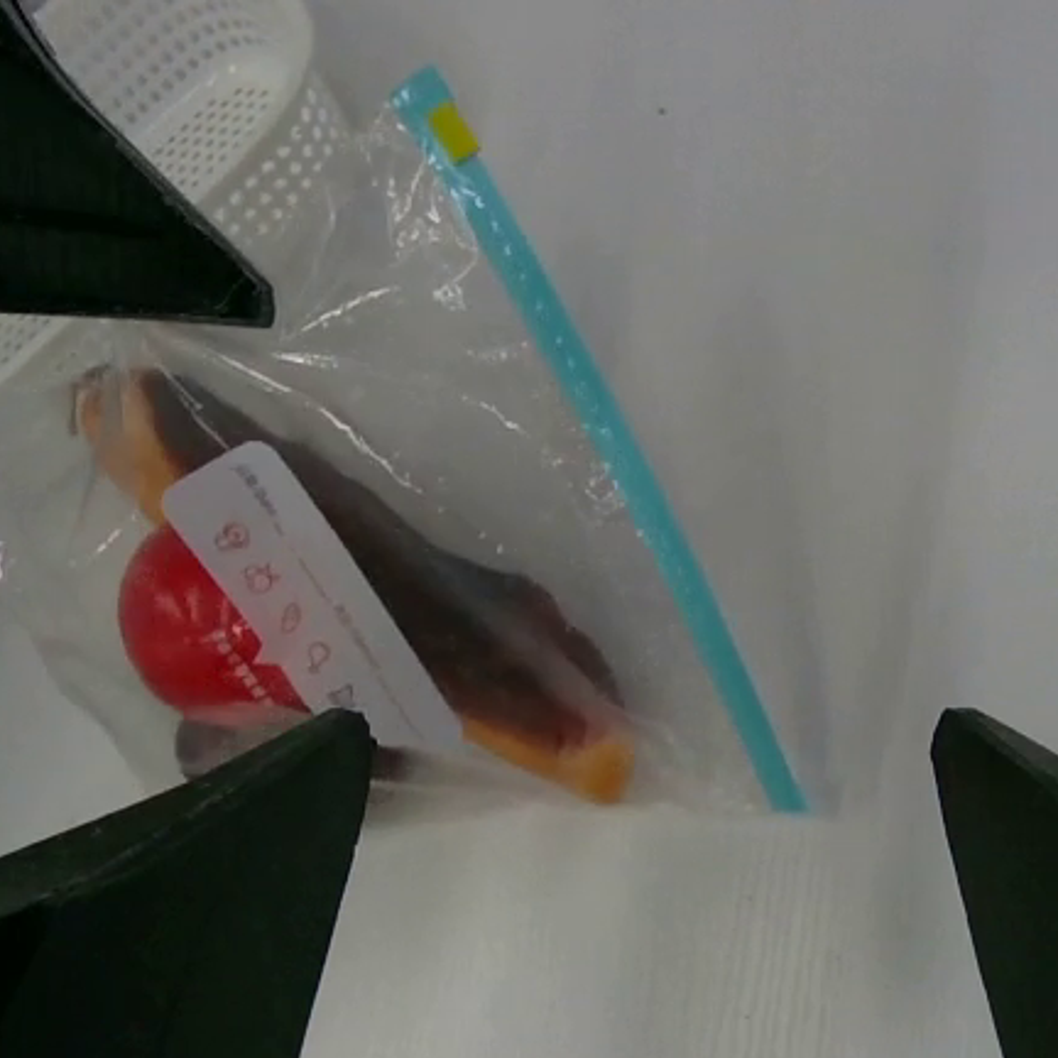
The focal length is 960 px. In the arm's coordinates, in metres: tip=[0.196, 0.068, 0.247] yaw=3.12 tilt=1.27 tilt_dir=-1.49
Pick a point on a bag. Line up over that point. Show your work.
Bag: at (246, 557)
Going straight down, the gripper lands at: (847, 872)
Offset right in the picture ≈ -0.172 m
Offset up in the picture ≈ 0.090 m
Picture right, in the arm's axes = (cos(yaw), sin(yaw)) = (cos(3.12), sin(3.12)) = (-1.000, 0.022)
Picture up, in the arm's axes = (-sin(yaw), cos(yaw)) = (-0.022, -1.000)
Move = offset right * picture right + offset up * picture up = -0.172 * (-1.000, 0.022) + 0.090 * (-0.022, -1.000) = (0.170, -0.094) m
New position = tip + move = (0.196, 0.068) + (0.170, -0.094) = (0.366, -0.026) m
Distance to move = sqrt(0.170^2 + (-0.094)^2) = 0.194 m
Lined up before moving (within 0.02 m)? 0.194 >= 0.02, so no
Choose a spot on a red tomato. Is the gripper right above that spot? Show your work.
Red tomato: at (192, 647)
Going straight down, the gripper lands at: (847, 872)
Offset right in the picture ≈ -0.202 m
Offset up in the picture ≈ 0.067 m
Picture right, in the arm's axes = (cos(yaw), sin(yaw)) = (cos(3.12), sin(3.12)) = (-1.000, 0.022)
Picture up, in the arm's axes = (-sin(yaw), cos(yaw)) = (-0.022, -1.000)
Move = offset right * picture right + offset up * picture up = -0.202 * (-1.000, 0.022) + 0.067 * (-0.022, -1.000) = (0.201, -0.071) m
New position = tip + move = (0.196, 0.068) + (0.201, -0.071) = (0.397, -0.003) m
Distance to move = sqrt(0.201^2 + (-0.071)^2) = 0.213 m
Lined up (within 0.02 m)? 0.213 >= 0.02, so no
